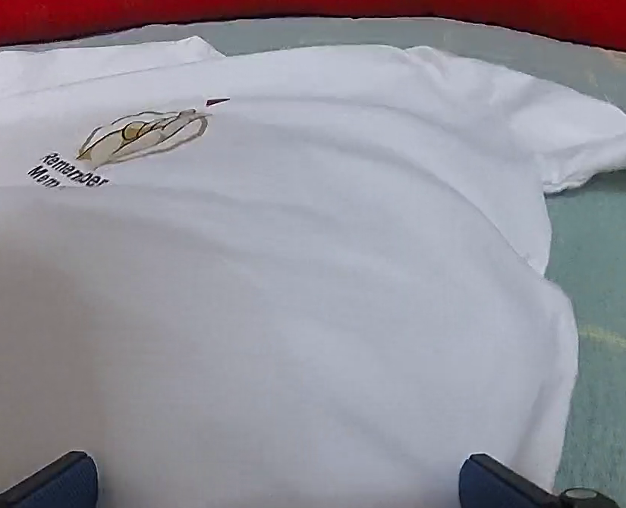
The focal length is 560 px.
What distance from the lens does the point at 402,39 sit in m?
0.594

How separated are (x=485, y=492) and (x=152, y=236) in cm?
16.8

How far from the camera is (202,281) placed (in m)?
0.203

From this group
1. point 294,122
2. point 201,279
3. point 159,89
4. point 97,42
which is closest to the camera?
point 201,279

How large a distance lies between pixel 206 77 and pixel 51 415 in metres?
0.296

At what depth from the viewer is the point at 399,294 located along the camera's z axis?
0.640 feet

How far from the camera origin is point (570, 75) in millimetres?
504

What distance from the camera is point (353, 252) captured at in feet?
0.711

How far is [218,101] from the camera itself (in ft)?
1.191

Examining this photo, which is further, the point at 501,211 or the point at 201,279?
the point at 501,211

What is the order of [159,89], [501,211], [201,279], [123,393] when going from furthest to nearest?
[159,89] > [501,211] > [201,279] > [123,393]

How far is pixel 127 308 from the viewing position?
0.629 ft

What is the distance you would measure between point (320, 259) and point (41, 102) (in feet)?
1.002

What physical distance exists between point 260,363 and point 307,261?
54mm

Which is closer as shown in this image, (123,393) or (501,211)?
(123,393)

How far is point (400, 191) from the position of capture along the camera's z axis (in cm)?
25.1

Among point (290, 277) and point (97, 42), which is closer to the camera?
point (290, 277)

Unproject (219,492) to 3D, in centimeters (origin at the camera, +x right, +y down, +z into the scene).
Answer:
(-2.3, 6.0, 13.2)

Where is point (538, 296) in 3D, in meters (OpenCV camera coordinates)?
(0.079, 0.013, 0.187)

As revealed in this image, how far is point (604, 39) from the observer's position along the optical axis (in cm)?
65.6

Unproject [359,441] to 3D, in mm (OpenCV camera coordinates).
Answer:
(13, 50, 146)

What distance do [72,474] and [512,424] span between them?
11.7 centimetres
